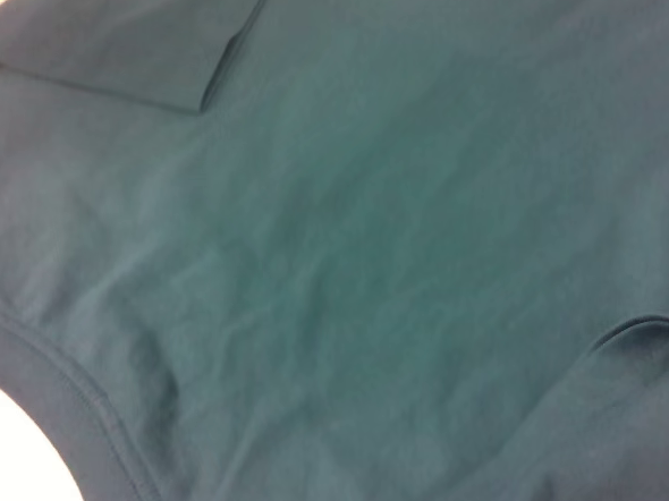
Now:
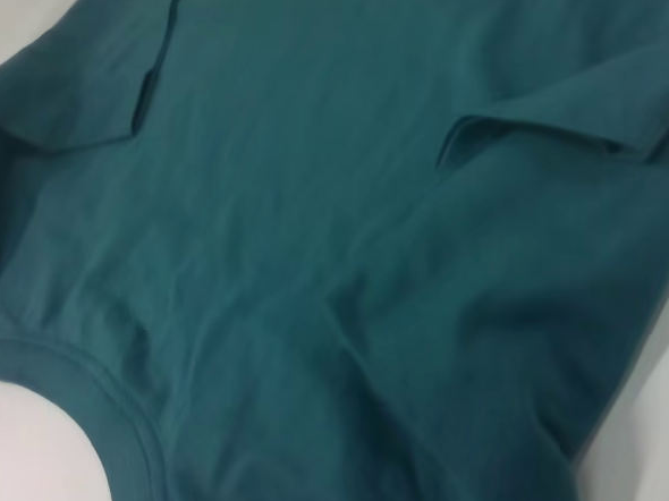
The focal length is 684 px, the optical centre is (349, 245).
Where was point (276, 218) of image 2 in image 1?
[370, 312]
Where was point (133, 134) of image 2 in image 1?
[200, 111]
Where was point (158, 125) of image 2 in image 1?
[234, 113]
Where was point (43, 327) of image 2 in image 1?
[43, 324]
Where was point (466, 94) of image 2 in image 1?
[645, 261]
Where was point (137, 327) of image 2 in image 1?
[169, 379]
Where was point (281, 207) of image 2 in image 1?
[380, 301]
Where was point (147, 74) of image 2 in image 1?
[232, 39]
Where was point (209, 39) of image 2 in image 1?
[319, 23]
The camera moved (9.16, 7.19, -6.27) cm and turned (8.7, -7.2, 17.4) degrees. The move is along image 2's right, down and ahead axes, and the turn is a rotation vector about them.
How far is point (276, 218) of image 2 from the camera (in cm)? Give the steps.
Same point in image 1: (370, 312)
Lens distortion: small
With the camera's turn undone = (370, 312) rotated by (-8.7, 7.2, -17.4) degrees = (493, 396)
Disparity in x = 493 - 276 = 217 px
Pixels from centre = 493 - 349 = 144 px
Depth = (focal length * move right - pixels from centre * move ahead) / disparity = (684 * 9.16 - 144 * (-6.27)) / 217 = (6265.44 - (-902.88)) / 217 = 7168.32 / 217 = 33.0 cm
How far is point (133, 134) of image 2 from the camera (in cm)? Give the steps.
Same point in image 1: (200, 111)
Lens distortion: small
With the camera's turn undone = (200, 111) rotated by (-8.7, 7.2, -17.4) degrees = (272, 253)
Disparity in x = 272 - 133 = 139 px
Pixels from centre = 272 - 349 = -77 px
Depth = (focal length * move right - pixels from centre * move ahead) / disparity = (684 * 9.16 - (-77) * (-6.27)) / 139 = (6265.44 - 482.79) / 139 = 5782.65 / 139 = 41.6 cm
